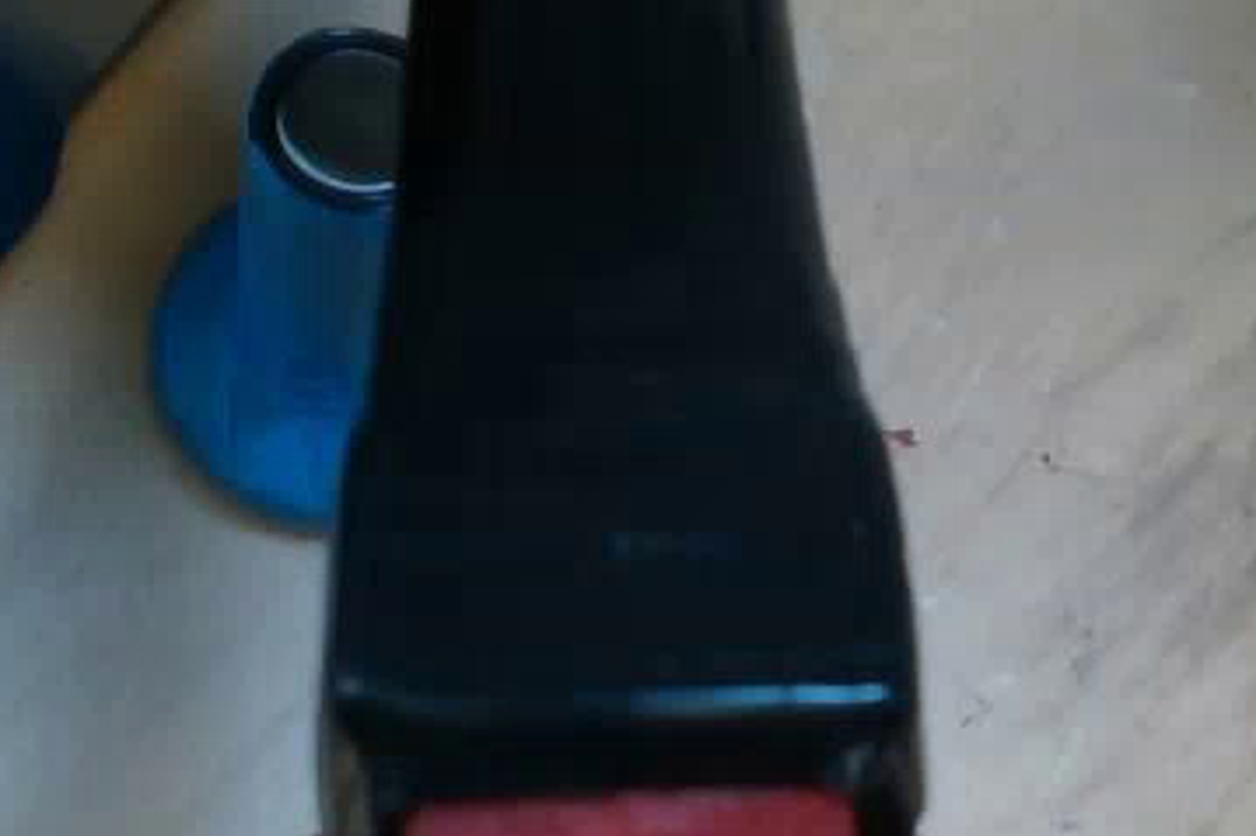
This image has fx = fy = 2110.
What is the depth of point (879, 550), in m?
0.095
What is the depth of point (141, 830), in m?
0.275
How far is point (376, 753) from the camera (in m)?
0.089
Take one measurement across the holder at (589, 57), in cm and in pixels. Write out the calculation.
True size ~ 2.5 cm
Edge pixels: (344, 475), (890, 475)
Apparent size = 890 - 344 = 546 px
